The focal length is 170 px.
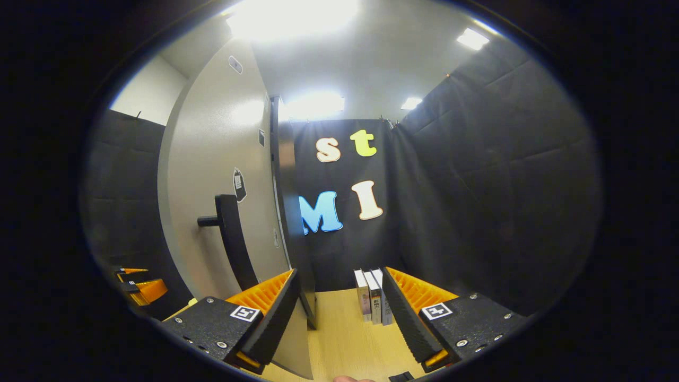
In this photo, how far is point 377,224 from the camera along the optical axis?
1.018 metres

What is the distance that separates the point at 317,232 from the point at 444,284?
0.815 m

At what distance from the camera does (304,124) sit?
4.282 feet

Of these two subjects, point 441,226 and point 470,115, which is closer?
point 470,115

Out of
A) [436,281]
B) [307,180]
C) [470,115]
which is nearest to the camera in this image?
[470,115]

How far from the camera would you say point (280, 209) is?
1.330 feet

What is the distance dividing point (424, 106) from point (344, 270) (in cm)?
123.2

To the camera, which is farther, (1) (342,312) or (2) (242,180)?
(1) (342,312)

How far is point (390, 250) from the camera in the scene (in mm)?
973

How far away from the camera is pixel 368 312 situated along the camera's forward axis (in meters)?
0.443

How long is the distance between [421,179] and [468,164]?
35.4 centimetres

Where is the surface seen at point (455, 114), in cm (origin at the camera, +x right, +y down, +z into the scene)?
(57.9, -45.7, 60.3)

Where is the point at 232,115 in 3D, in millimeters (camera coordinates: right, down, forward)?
(-156, -129, 181)

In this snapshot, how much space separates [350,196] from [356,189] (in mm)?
67

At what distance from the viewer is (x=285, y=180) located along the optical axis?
471 mm

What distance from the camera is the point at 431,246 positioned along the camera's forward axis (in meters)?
0.800

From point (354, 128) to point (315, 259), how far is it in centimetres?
116.9

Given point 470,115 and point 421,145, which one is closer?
point 470,115

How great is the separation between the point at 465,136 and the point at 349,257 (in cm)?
96.0

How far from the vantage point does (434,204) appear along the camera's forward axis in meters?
0.837

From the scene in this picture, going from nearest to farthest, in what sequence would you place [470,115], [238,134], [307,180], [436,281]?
[238,134] < [470,115] < [436,281] < [307,180]

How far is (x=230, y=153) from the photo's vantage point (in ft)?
0.615

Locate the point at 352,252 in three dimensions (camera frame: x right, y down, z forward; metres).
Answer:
(0.072, 0.384, 0.935)
